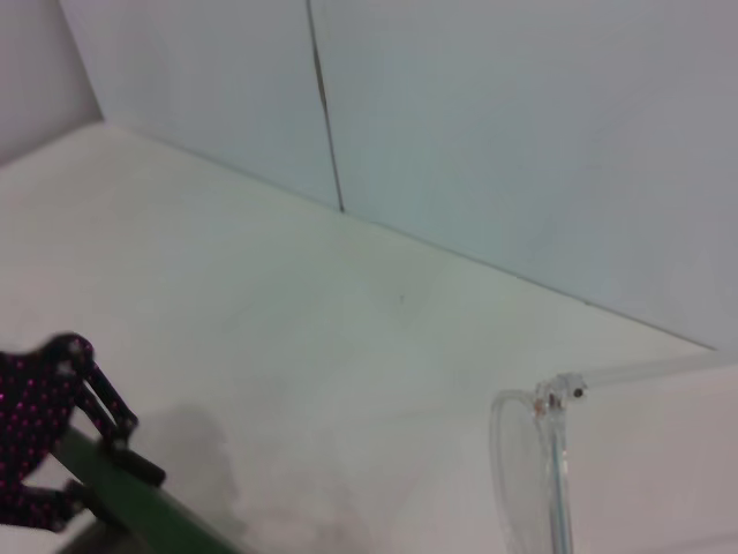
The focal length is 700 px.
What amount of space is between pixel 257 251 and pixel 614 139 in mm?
339

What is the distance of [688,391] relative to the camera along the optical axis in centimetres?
48.0

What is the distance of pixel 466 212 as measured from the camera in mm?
570

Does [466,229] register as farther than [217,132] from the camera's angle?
No

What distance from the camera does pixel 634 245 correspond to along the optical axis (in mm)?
489

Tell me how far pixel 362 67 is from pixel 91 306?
1.011 ft

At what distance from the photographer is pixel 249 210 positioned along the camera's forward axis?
0.711 meters

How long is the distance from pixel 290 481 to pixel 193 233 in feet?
1.049

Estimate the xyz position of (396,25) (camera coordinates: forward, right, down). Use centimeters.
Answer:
(49.9, 1.4, -18.0)

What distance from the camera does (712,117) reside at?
1.318 feet

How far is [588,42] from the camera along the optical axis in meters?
0.421

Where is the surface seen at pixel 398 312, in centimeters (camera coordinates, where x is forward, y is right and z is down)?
(56.9, 1.8, 2.8)

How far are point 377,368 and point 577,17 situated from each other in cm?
27.1

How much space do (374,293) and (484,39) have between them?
0.225 metres

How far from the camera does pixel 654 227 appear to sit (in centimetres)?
47.0

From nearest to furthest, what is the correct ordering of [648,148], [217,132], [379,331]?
[648,148] → [379,331] → [217,132]

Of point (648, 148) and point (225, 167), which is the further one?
point (225, 167)

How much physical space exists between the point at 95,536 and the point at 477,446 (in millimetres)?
239

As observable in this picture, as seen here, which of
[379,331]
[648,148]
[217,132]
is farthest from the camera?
[217,132]

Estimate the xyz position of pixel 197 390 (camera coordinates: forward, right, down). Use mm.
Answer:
(518, -132, 83)

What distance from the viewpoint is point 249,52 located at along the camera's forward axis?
0.622 metres

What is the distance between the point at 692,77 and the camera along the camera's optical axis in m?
0.396

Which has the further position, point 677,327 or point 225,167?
point 225,167
